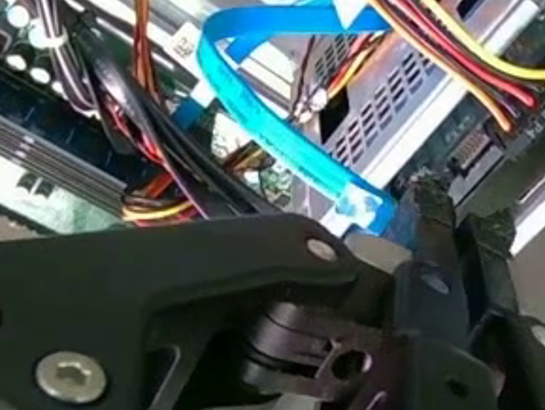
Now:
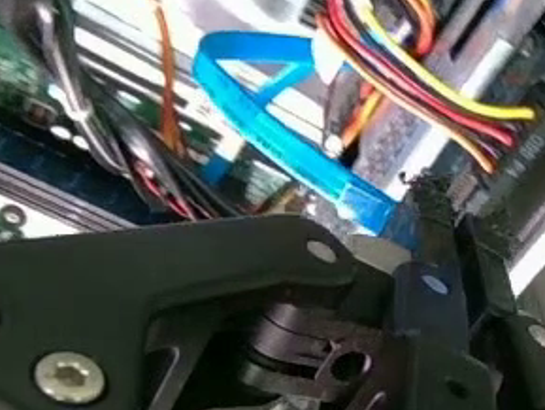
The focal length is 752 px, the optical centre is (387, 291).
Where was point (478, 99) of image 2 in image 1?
[500, 57]
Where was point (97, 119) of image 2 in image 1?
[71, 50]
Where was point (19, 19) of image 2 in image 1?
out of view
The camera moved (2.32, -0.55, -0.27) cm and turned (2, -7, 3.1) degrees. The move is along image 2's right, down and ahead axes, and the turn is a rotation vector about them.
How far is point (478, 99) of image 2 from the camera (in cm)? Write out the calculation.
In image 1: (500, 57)
Lens distortion: small
Without the rotation = (500, 57) rotated by (-2, 7, -3.1) degrees = (582, 72)
Disparity in x = 582 - 478 = 104 px
Pixels from centre = 582 - 387 = 195 px
Depth = (focal length × move right - pixels from centre × move ahead) / disparity = (752 × 2.32 - 195 × (-0.27)) / 104 = (1744.64 - (-52.65)) / 104 = 1797.29 / 104 = 17.3 cm
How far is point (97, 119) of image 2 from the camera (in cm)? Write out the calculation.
In image 1: (71, 50)
Lens distortion: small
Without the rotation = (71, 50) rotated by (-2, 7, -3.1) degrees = (166, 102)
Disparity in x = 166 - 97 = 69 px
Pixels from centre = 166 - 387 = -221 px
Depth = (focal length × move right - pixels from centre × move ahead) / disparity = (752 × 2.32 - (-221) × (-0.27)) / 69 = (1744.64 - 59.67) / 69 = 1684.97 / 69 = 24.4 cm
